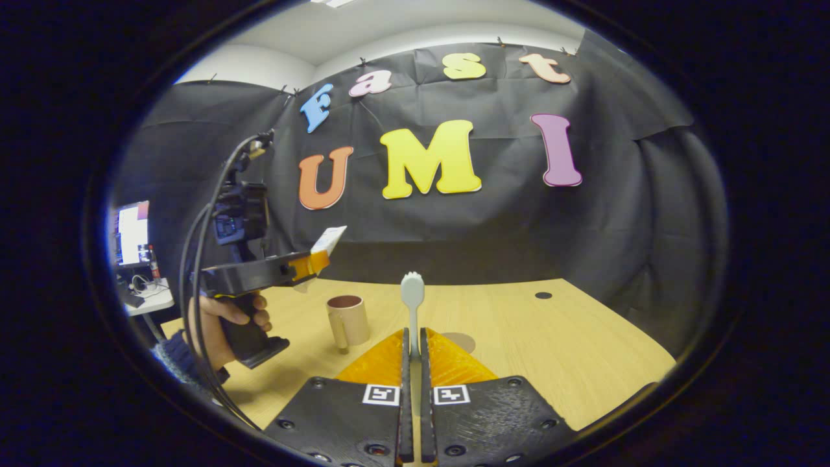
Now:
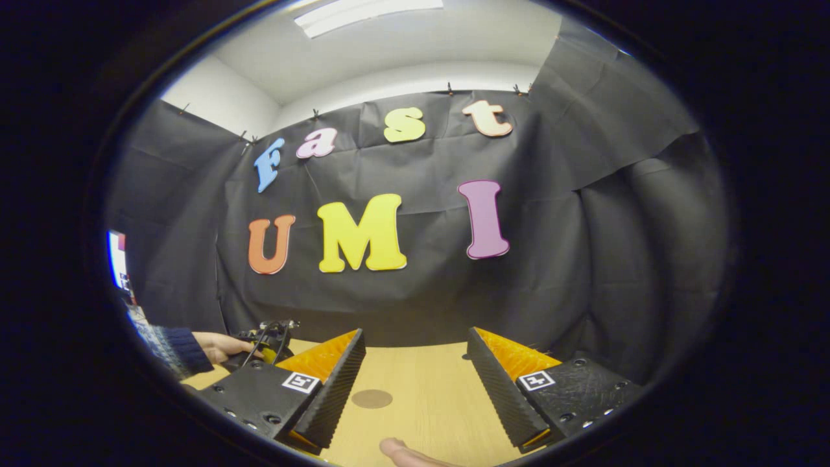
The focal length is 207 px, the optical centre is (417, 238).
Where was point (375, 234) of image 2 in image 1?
[446, 156]
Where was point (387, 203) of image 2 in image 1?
[458, 128]
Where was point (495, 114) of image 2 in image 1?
[551, 65]
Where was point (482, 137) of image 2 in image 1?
[544, 82]
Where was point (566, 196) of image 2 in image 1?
[627, 143]
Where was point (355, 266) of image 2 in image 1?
[424, 189]
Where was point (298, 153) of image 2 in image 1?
[351, 92]
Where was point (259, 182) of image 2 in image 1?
[308, 124]
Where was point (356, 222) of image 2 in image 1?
[425, 145]
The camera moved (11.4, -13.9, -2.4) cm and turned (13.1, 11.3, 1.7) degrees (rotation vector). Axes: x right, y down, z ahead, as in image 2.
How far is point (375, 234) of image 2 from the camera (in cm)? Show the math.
In image 1: (446, 156)
Lens distortion: too large to triangulate
Estimated depth ≈ 75.9 cm
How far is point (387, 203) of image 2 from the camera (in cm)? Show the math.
In image 1: (458, 128)
Lens distortion: too large to triangulate
Estimated depth ≈ 77.8 cm
